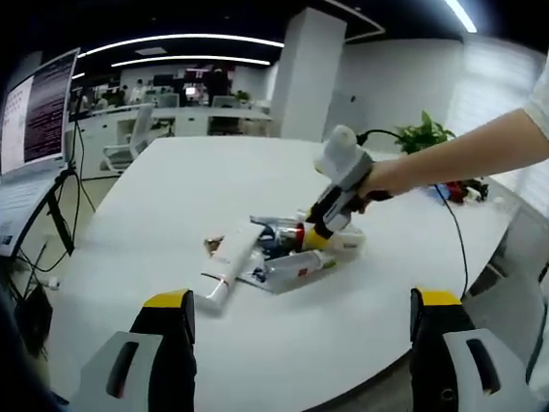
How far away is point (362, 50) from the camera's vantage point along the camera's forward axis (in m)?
2.475

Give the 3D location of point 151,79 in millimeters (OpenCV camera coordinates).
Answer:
(-3533, -3444, 4104)

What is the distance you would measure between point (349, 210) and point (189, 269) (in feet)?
0.847

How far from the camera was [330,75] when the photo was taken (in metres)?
2.431

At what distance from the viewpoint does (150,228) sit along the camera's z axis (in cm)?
34.8

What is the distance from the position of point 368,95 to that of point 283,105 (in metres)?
1.329

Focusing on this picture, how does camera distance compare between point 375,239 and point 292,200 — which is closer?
point 375,239

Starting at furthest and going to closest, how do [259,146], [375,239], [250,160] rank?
[259,146] → [250,160] → [375,239]

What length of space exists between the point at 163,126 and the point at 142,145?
11.201 feet

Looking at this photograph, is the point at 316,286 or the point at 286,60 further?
the point at 286,60

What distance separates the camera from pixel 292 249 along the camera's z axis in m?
0.350

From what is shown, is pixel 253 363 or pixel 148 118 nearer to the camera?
pixel 253 363

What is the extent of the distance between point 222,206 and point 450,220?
75.8 cm

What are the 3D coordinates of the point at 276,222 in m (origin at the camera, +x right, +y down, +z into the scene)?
(0.004, 0.033, 0.417)

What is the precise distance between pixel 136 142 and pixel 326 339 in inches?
76.95

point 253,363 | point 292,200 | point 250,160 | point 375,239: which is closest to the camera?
point 253,363

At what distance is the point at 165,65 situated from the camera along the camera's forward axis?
4358mm

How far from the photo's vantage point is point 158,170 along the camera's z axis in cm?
58.4

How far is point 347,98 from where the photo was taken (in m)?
2.947

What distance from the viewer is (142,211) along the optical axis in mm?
387

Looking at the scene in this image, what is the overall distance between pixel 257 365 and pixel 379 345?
0.517 feet

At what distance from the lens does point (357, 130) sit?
9.406 feet

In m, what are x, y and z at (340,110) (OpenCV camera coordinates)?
(1.107, -1.667, 3.141)
